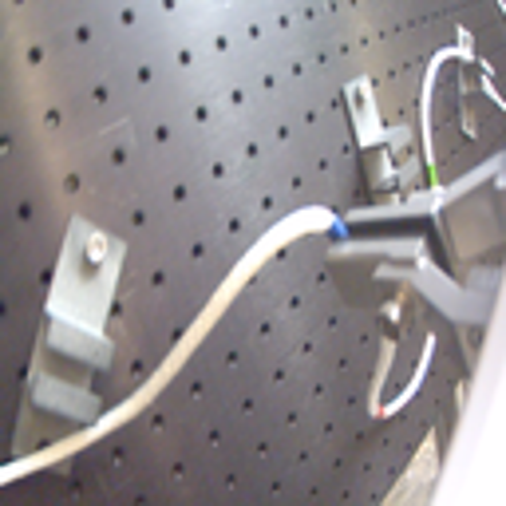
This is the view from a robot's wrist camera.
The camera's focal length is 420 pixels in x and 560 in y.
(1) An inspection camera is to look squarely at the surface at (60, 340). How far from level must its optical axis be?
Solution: 89°
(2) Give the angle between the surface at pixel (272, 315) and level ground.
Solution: 0°
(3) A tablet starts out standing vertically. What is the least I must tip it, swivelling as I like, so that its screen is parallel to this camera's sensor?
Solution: 56°
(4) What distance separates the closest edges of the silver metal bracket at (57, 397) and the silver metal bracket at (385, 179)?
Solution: 16.3 centimeters
